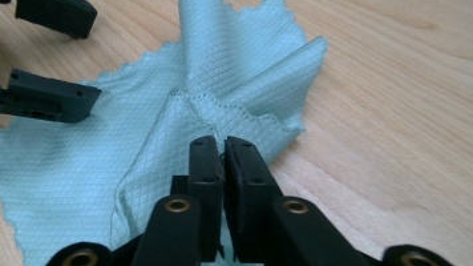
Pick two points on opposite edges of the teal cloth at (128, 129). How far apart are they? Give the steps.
Actual size ≈ 18.6 cm
Edges: (1, 201), (303, 33)
Apparent size = sqrt((303 - 1)^2 + (201 - 33)^2) = 346 px
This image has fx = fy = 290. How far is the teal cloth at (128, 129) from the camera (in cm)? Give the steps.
Depth = focal length * actual size / apparent size = 290 * 18.6 / 346 = 15.6 cm
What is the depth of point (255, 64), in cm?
15.4
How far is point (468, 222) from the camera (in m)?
0.121
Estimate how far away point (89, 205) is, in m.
0.139
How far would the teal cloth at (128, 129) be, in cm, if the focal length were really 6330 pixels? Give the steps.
Depth = focal length * actual size / apparent size = 6330 * 18.6 / 346 = 340.3 cm
